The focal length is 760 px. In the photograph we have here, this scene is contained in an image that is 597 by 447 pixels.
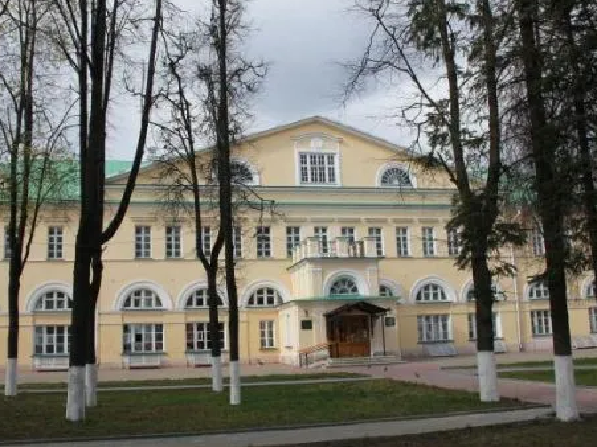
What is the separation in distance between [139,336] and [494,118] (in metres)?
30.0

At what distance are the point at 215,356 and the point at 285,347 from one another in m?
19.6

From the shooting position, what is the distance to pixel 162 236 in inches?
1613

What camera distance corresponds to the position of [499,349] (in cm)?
4297

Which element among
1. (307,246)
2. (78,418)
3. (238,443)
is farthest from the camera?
(307,246)

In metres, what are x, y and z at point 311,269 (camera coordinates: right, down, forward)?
(0.68, 2.35, 38.99)

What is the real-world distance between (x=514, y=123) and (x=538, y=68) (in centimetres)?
110

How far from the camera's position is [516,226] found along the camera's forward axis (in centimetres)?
1303

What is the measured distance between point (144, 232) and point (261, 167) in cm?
748

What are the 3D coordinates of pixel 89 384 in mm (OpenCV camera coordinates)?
(-4775, 3673, 17334)

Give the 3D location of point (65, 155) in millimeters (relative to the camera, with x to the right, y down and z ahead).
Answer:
(-6506, -1904, 21225)

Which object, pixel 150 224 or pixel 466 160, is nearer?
pixel 466 160

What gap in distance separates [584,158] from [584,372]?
568 inches

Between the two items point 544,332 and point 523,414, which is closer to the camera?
point 523,414

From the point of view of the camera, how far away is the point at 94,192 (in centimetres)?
1450

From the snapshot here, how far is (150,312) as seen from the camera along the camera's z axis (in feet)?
130

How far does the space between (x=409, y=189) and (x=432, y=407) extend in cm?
2978

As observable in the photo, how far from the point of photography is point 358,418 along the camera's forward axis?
44.3 ft

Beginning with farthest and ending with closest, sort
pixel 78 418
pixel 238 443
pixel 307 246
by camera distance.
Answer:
pixel 307 246 > pixel 78 418 > pixel 238 443

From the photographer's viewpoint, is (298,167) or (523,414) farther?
(298,167)

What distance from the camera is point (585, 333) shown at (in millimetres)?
44571

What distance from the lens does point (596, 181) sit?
1116 cm

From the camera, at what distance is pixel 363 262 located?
4018 cm
